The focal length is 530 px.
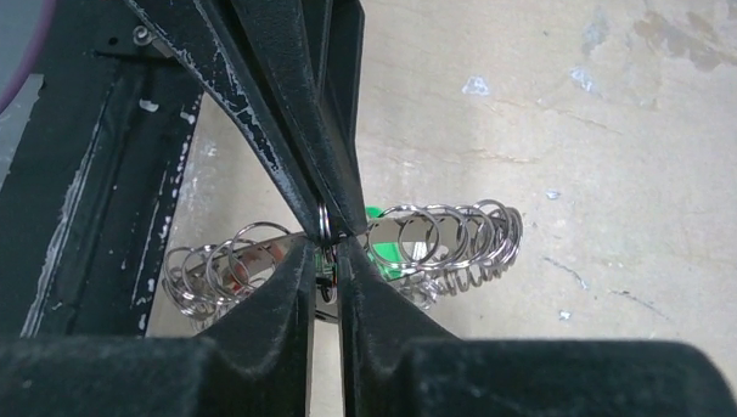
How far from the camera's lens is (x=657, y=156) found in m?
0.332

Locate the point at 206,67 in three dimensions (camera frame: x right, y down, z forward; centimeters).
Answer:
(-3.9, -3.4, 12.2)

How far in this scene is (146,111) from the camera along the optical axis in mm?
332

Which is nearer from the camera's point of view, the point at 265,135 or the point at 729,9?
the point at 265,135

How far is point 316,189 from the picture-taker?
137 millimetres

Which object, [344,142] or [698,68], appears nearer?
[344,142]

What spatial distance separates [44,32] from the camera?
0.344 m

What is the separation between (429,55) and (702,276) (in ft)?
0.682

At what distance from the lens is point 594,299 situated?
0.301m

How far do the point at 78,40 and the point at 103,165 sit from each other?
100mm

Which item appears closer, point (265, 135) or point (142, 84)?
point (265, 135)

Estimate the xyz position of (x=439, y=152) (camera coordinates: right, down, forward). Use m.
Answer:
(0.043, -0.035, 0.330)

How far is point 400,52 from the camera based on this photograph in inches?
13.99

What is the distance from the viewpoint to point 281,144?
5.16 inches

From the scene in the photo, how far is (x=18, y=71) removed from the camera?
33.3cm

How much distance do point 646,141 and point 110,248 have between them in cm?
33.1

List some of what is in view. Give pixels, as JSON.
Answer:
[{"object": "green key tag", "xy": [392, 252]}]

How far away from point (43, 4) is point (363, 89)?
0.238 meters
